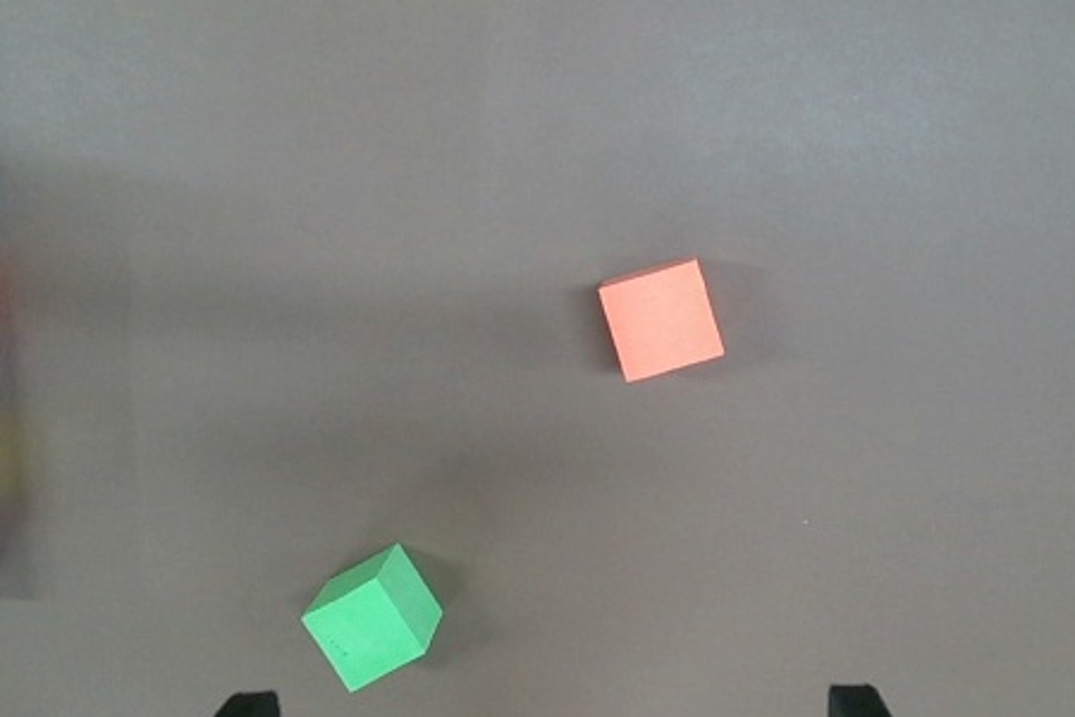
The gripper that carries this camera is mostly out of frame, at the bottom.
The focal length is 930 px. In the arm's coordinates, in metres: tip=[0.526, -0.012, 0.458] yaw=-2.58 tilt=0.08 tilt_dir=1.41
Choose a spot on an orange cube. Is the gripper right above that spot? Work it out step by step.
Orange cube: at (662, 321)
Where the gripper would land: (628, 347)
Offset right in the picture ≈ 0.020 m
Offset up in the picture ≈ 0.016 m
Picture right, in the arm's axes = (cos(yaw), sin(yaw)) = (cos(-2.58), sin(-2.58)) = (-0.846, -0.533)
Picture up, in the arm's axes = (-sin(yaw), cos(yaw)) = (0.533, -0.846)
Move = offset right × picture right + offset up × picture up = 0.020 × (-0.846, -0.533) + 0.016 × (0.533, -0.846) = (-0.008, -0.024) m
Target = tip + move = (0.526, -0.012) + (-0.008, -0.024) = (0.518, -0.036) m
Distance to move = √((-0.008)² + (-0.024)²) = 0.025 m
Lined up (within 0.02 m)? 0.025 ≥ 0.02, so no
